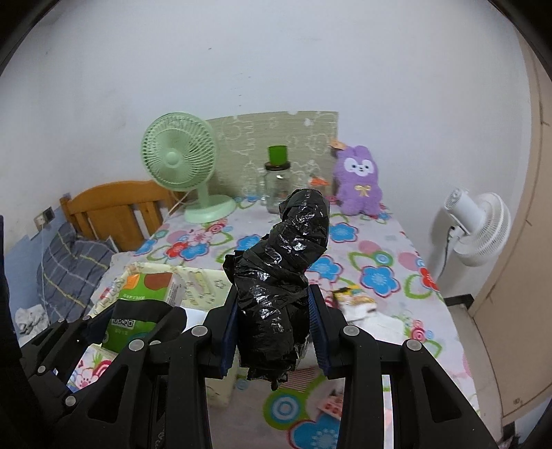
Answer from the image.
From the camera, how far is the point at (346, 144) in metres?
=> Around 0.605 metres
How far does the point at (418, 196) lie from the point of view of this shot in metres?
=> Around 0.657 metres
Work out how far the point at (329, 84) is from the camera's viewpoint. Answer in metres.
=> Around 0.506 metres
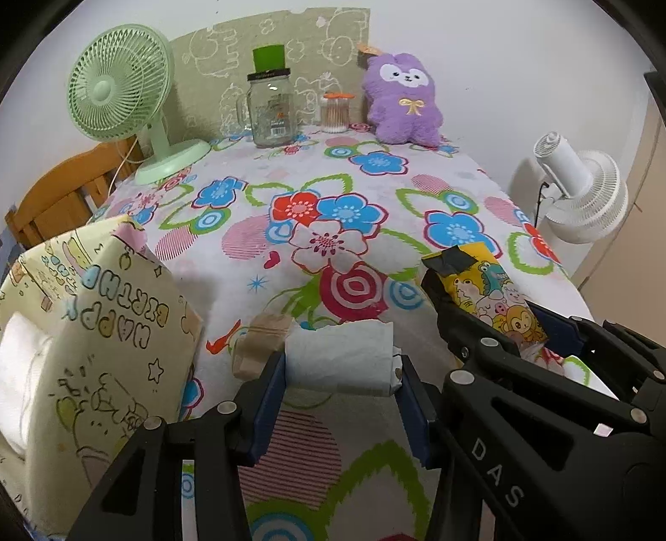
From the camera, how far is the point at (195, 192) in metres?
=> Around 0.315 metres
How far does the point at (366, 128) lie from the point of view of this shot in metres?
=> Around 0.475 metres
Work out how far the point at (222, 307) is from the camera's viewpoint. Answer in metres.
=> Around 0.178 metres
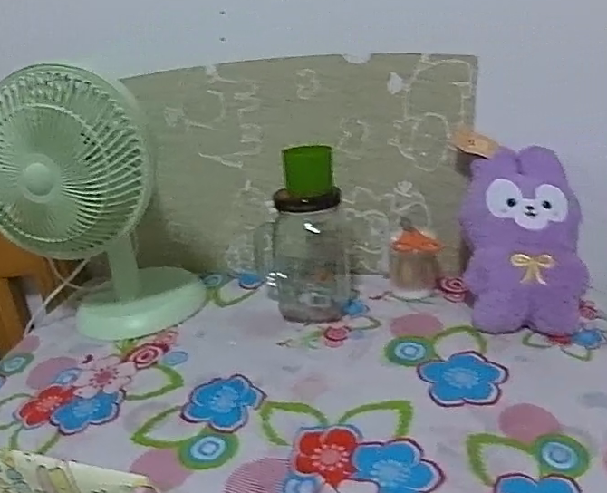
From the camera, how far is the point at (72, 132) in metres?
=> Around 0.497 metres
How far does the point at (516, 140) lie from the point of view of this shot in metres?
=> Around 0.637 metres
Work out how far the point at (209, 5) is from the camera's viewpoint. Answer in metres.
=> Around 0.653 metres
